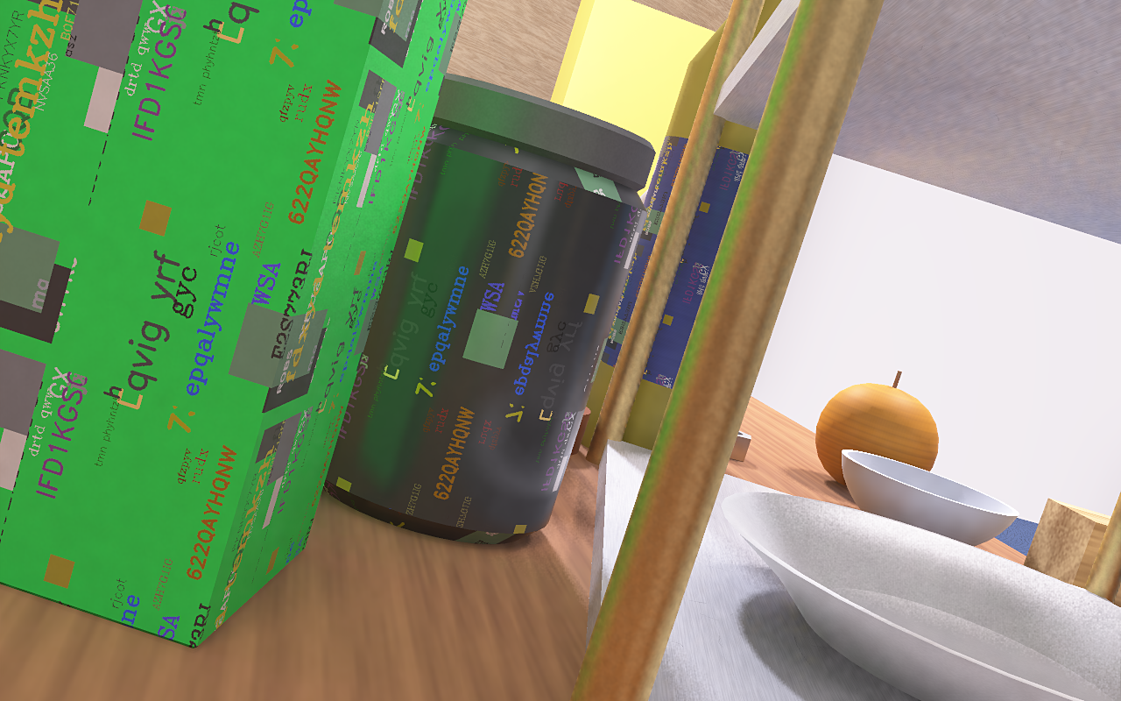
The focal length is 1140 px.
How far off is the jar @ (491, 316) from the surface at (497, 28)? Answer in a sentence.
The jar @ (491, 316) lies at a distance from the surface at (497, 28) of about 158 inches.
the bowl @ (921, 503) further than 50 inches from cam
no
Give me the direct distance from the bowl @ (921, 503) to the surface at (713, 7). Answer in a sentence.
Between the bowl @ (921, 503) and the surface at (713, 7), the distance is 199 inches.
Compare the depth of the jar @ (491, 316) and the surface at (320, 58). Which is farther? Answer in a sentence.
Of the jar @ (491, 316) and the surface at (320, 58), the more remote from the camera is the jar @ (491, 316).
Say how far the surface at (1089, 580) is from the surface at (555, 508). Answer in a sentence.
From the surface at (1089, 580) to the surface at (555, 508) it is 10 inches.
